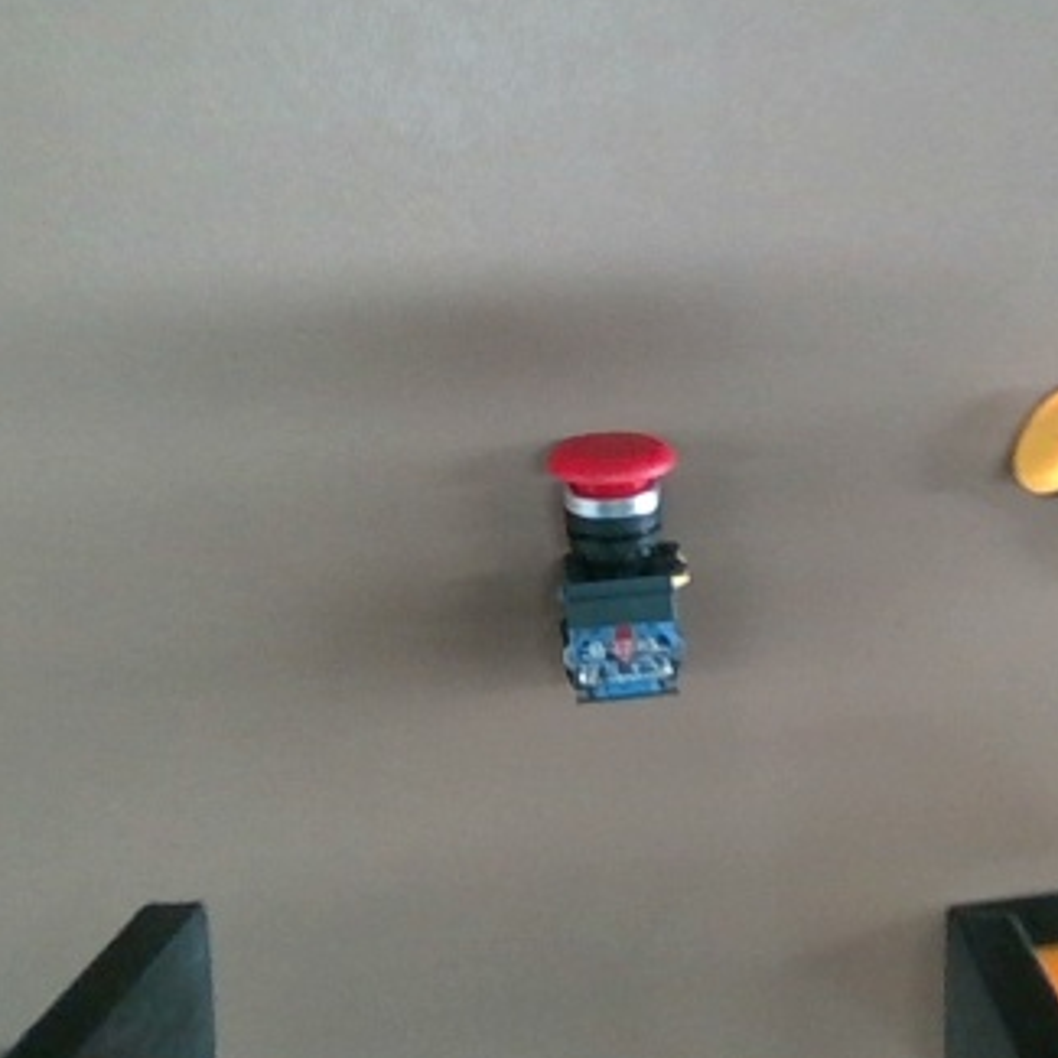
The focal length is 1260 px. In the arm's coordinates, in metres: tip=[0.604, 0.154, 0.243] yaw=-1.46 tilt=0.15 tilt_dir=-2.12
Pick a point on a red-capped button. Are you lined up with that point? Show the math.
Red-capped button: pixel (597, 463)
Going straight down, the gripper lands at: (542, 519)
Offset right in the picture ≈ 0.016 m
Offset up in the picture ≈ 0.021 m
Picture right, in the arm's axes = (cos(yaw), sin(yaw)) = (cos(-1.46), sin(-1.46)) = (0.111, -0.994)
Picture up, in the arm's axes = (-sin(yaw), cos(yaw)) = (0.994, 0.111)
Move = offset right × picture right + offset up × picture up = 0.016 × (0.111, -0.994) + 0.021 × (0.994, 0.111) = (0.023, -0.014) m
Target = tip + move = (0.604, 0.154) + (0.023, -0.014) = (0.627, 0.140) m
Distance to move = √(0.023² + (-0.014)²) = 0.027 m
Lined up (within 0.02 m)? 0.027 ≥ 0.02, so no
